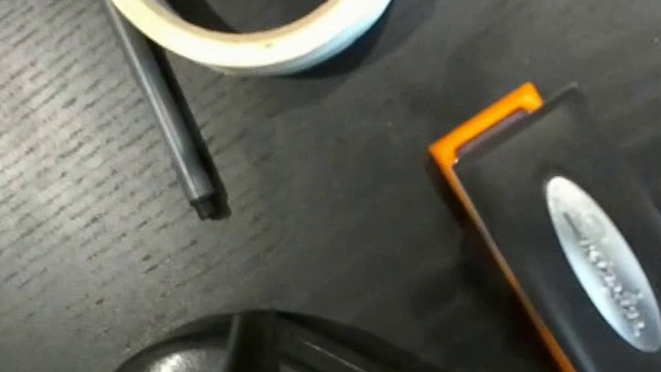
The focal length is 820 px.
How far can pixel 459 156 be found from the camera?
0.578 ft

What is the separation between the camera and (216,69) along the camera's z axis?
241 mm

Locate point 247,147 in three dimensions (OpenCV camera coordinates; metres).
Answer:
(-0.026, -0.012, 0.257)

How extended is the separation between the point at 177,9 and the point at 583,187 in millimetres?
146

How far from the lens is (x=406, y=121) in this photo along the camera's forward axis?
251mm

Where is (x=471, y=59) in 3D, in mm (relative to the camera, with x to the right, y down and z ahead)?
(42, -38, 249)

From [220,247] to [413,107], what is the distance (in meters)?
0.074

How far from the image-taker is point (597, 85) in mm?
244

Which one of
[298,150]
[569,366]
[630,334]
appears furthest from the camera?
[298,150]

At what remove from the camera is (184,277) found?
26.1cm

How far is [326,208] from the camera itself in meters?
0.255

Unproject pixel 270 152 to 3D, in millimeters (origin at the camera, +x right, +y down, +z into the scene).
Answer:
(-18, -10, 257)

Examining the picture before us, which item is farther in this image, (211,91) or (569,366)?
(211,91)

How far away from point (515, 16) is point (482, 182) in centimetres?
9.4

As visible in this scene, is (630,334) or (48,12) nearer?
(630,334)

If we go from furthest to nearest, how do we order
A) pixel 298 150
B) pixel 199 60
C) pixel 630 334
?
pixel 298 150, pixel 199 60, pixel 630 334

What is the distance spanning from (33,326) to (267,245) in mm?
83

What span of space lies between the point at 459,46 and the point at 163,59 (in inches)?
3.59

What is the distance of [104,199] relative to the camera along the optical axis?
263 mm

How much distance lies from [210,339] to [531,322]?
3.87 inches

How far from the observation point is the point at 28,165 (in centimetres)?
26.6

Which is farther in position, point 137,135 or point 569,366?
point 137,135

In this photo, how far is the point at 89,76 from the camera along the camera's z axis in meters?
0.263
